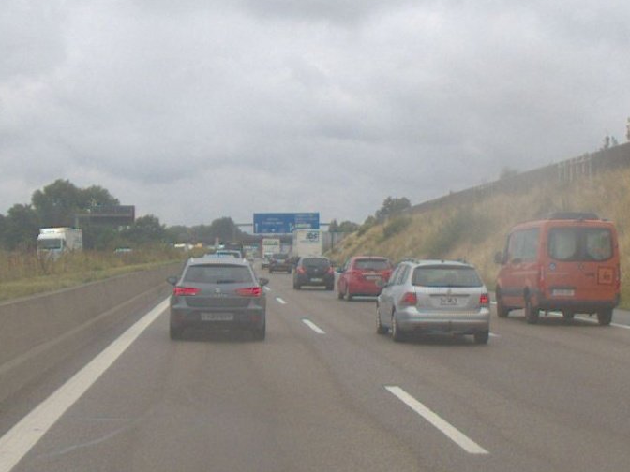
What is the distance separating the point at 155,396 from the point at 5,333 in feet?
5.71

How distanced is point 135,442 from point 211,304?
12.8 metres

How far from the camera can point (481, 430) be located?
45.1 ft

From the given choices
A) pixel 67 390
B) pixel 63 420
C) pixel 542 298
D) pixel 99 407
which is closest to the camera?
pixel 63 420

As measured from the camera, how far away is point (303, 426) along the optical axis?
13649 mm

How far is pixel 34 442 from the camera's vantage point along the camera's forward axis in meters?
12.2

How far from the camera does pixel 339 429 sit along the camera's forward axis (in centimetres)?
1353

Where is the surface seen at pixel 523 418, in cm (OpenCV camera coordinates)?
(201, 168, 1468)

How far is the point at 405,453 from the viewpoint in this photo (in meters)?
12.0

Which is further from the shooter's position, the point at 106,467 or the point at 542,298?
the point at 542,298

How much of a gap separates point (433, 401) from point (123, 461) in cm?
576

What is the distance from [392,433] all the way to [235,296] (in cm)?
1219

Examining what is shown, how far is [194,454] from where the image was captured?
11678 mm

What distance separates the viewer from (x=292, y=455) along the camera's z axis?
11.8 meters

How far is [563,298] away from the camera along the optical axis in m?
34.0

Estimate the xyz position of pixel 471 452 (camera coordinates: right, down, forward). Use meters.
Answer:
(1.23, 1.64, 12.05)

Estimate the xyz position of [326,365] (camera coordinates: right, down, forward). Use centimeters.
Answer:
(16, 174, 2124)

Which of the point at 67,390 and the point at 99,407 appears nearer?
the point at 99,407

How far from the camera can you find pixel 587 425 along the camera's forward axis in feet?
46.4

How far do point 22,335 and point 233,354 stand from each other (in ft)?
20.2

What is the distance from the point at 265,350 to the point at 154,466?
13.9 meters

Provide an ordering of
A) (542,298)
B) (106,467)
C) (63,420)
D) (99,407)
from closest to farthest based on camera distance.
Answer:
1. (106,467)
2. (63,420)
3. (99,407)
4. (542,298)
